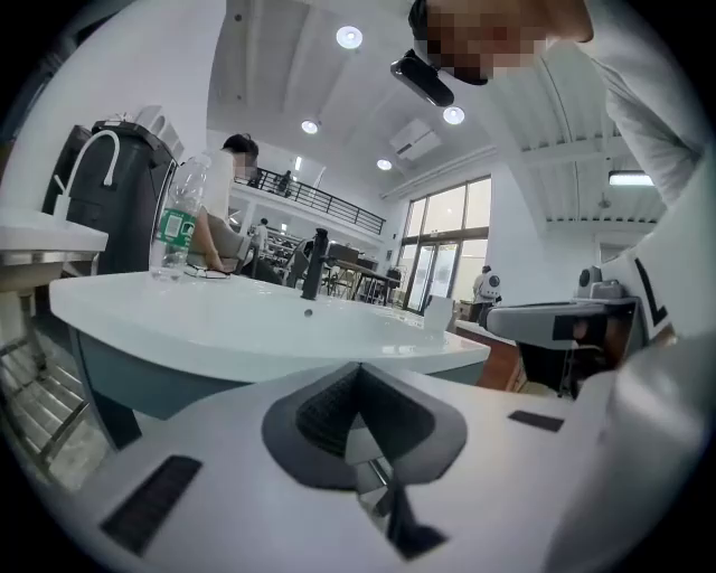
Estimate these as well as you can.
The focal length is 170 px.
How far into the scene is the point at [260, 357], counting from the camera?
118 mm
how far between the point at [313, 311] and the black faucet seen at [318, 264]
175 mm
How far back from the lens is the black faucet seen at [318, 264]?
450 mm
Find the distance between the point at [313, 311] and the camera.
312 mm
Of the two, the point at [369, 181] and the point at [276, 291], which one is farther back?
the point at [369, 181]
Need depth of the point at [482, 343] from the camera.
742 mm
